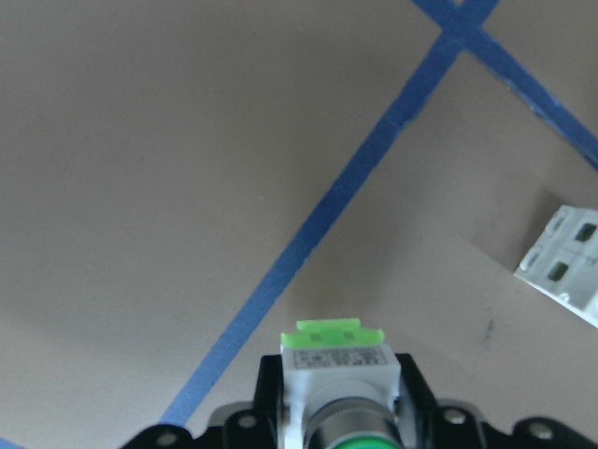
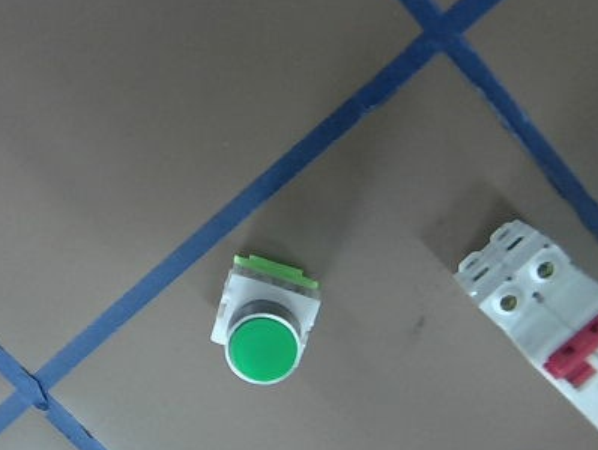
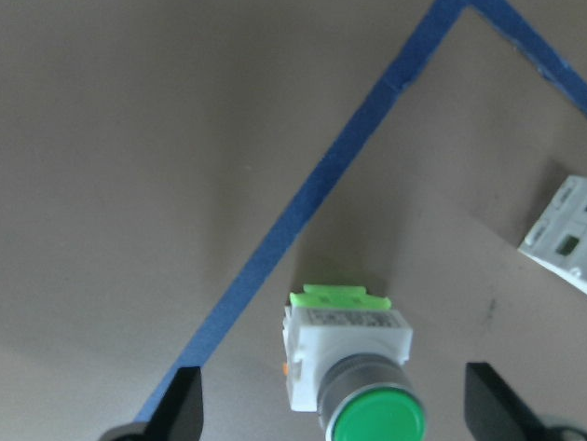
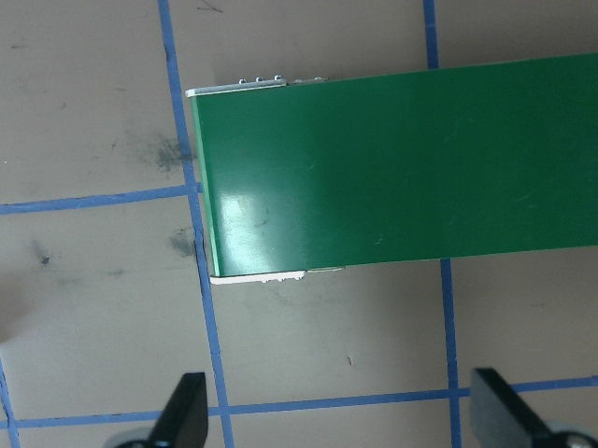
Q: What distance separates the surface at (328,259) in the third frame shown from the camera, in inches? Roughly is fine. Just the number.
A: 6
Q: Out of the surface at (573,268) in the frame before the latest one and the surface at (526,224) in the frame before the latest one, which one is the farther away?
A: surface at (526,224) in the frame before the latest one
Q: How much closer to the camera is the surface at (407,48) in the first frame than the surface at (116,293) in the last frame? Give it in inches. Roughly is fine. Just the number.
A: 11
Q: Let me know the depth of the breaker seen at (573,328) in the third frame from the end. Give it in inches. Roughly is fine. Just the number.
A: 10
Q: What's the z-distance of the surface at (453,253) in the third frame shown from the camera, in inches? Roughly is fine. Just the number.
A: 7
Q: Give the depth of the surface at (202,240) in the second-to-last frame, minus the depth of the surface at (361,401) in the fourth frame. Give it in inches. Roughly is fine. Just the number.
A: -12
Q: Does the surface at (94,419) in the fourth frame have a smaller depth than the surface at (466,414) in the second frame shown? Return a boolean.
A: False
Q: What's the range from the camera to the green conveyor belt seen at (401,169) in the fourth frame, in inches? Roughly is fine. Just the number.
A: 14
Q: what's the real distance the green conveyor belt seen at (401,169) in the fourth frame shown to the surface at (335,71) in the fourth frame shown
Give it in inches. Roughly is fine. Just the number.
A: 5
